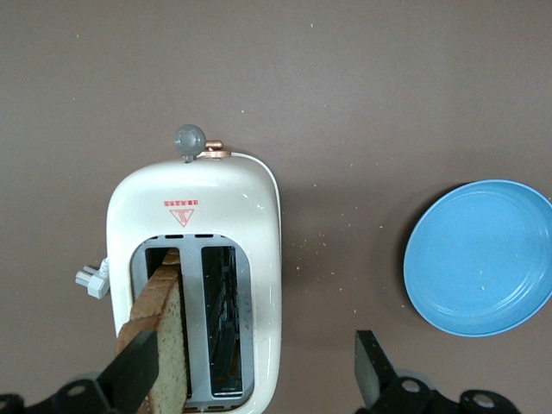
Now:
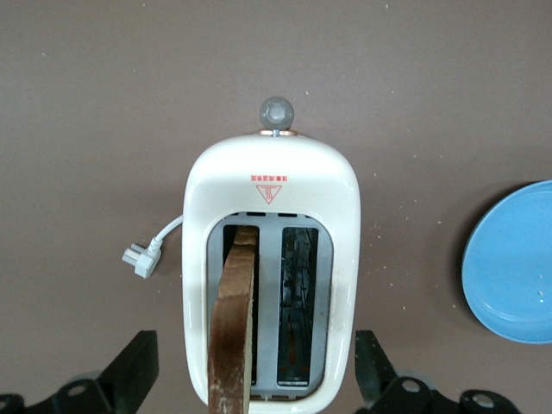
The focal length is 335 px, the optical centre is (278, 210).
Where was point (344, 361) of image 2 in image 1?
[275, 370]
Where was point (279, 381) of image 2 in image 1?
[214, 392]
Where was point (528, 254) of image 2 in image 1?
[467, 251]
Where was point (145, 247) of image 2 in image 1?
[97, 269]
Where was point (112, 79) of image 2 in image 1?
[53, 108]
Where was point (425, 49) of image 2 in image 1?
[352, 64]
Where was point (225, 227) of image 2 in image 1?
[147, 250]
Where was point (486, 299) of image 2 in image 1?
[431, 297]
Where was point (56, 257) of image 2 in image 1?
[10, 284]
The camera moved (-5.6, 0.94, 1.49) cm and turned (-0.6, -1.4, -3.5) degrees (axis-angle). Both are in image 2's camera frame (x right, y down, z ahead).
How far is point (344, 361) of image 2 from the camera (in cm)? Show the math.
In image 1: (275, 370)
Lens distortion: small
Corrected for the turn = (275, 370) rotated by (0.6, 1.4, 3.5) degrees = (274, 365)
Parallax in x = 274 − 344 = -70 px
Pixels from centre = 274 − 278 = -4 px
Depth = (focal length × move right − pixels from centre × move ahead) / parallax = (335 × (-5.6) − (-4) × 1.49) / (-70) = (-1876 − (-5.96)) / (-70) = -1870.04 / (-70) = 26.7 cm
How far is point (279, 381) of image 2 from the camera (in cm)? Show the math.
In image 1: (214, 392)
Lens distortion: small
Corrected for the turn = (214, 392) rotated by (0.6, 1.4, 3.5) degrees = (212, 383)
Parallax in x = 212 − 279 = -67 px
Pixels from centre = 212 − 278 = -66 px
Depth = (focal length × move right − pixels from centre × move ahead) / parallax = (335 × (-5.6) − (-66) × 1.49) / (-67) = (-1876 − (-98.34)) / (-67) = -1777.66 / (-67) = 26.5 cm
